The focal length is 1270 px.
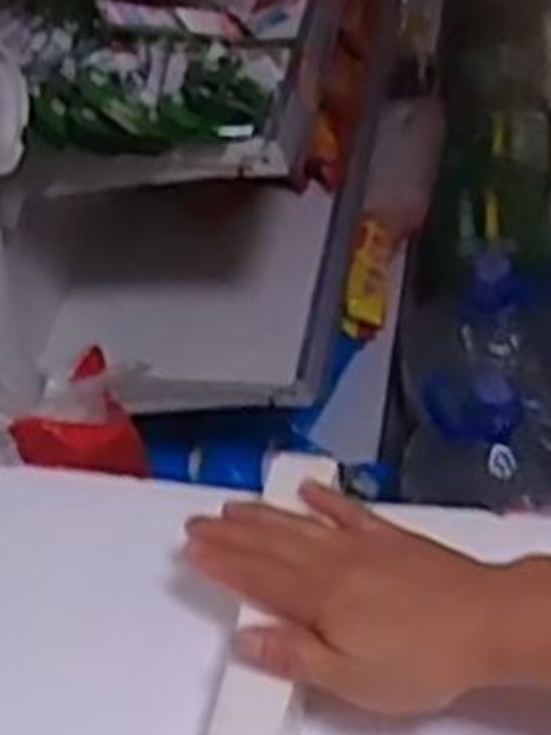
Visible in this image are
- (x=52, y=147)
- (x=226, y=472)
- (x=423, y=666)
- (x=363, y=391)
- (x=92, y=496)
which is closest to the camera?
(x=423, y=666)

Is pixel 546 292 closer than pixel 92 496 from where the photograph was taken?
No

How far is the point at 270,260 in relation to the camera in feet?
5.575

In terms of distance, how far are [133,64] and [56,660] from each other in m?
0.710

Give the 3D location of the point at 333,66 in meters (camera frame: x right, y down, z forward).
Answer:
(0.088, -0.453, 1.892)

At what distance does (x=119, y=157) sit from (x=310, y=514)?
0.626 m

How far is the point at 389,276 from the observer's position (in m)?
2.006

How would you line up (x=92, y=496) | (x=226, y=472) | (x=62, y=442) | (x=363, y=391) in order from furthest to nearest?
(x=363, y=391), (x=226, y=472), (x=62, y=442), (x=92, y=496)

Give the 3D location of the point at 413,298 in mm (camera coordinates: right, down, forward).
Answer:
(221, -112, 2048)

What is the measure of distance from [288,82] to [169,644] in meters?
0.735

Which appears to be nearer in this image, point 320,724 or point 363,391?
point 320,724

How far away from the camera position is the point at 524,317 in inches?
74.42

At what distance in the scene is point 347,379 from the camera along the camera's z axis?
6.140ft

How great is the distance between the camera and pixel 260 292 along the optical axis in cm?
164.0

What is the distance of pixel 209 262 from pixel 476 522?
1050 millimetres

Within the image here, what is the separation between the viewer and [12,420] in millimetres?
1032

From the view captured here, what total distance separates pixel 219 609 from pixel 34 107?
643 mm

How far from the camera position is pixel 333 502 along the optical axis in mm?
667

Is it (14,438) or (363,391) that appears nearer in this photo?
(14,438)

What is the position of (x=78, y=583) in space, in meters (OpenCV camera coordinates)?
(-0.109, 0.119, 0.704)

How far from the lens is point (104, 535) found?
2.401 ft

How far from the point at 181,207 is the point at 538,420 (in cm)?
53.1

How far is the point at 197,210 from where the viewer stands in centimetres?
166.1
